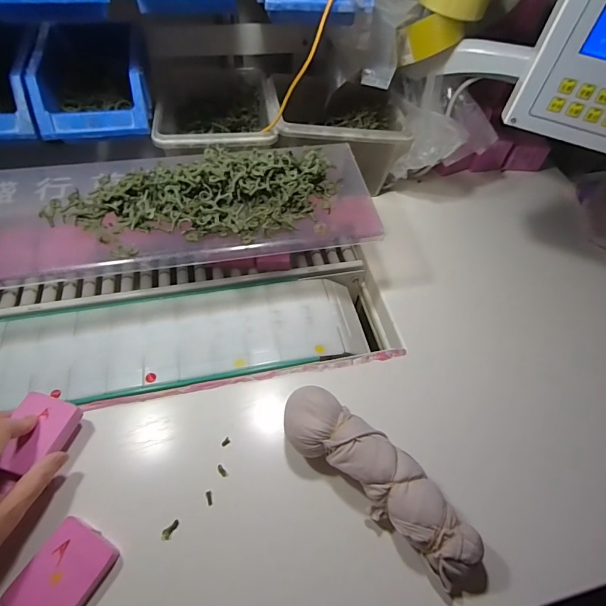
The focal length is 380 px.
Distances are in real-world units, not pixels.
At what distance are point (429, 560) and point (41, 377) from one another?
1.375 feet

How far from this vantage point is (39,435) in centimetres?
35.7

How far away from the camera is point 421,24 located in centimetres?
48.0

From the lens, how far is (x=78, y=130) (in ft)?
1.483

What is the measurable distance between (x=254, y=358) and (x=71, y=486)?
0.210 meters

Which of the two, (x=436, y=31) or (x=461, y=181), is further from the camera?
(x=461, y=181)

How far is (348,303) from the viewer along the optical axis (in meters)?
0.529

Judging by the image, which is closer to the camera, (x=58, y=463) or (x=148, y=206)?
(x=58, y=463)

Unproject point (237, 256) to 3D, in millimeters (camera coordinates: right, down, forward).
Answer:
(-72, -52, 422)

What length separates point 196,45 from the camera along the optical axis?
0.551 metres

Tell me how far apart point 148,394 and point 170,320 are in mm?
90

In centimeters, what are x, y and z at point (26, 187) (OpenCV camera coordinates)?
(-31.7, -13.3, 43.9)

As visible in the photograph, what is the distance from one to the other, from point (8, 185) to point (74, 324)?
0.175 m

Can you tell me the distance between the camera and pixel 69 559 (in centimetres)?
31.9

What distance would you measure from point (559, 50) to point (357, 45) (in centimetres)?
24.9

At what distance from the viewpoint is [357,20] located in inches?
19.37

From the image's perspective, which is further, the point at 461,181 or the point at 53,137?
the point at 461,181

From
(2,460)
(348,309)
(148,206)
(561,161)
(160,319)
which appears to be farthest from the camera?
(561,161)

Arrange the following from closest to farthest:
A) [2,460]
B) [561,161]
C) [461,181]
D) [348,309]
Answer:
1. [2,460]
2. [348,309]
3. [461,181]
4. [561,161]

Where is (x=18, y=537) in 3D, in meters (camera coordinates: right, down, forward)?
(-0.246, 0.202, 0.338)

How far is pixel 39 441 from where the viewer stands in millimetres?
354

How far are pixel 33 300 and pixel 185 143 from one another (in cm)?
27.2

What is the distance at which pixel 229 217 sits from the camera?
1.381ft
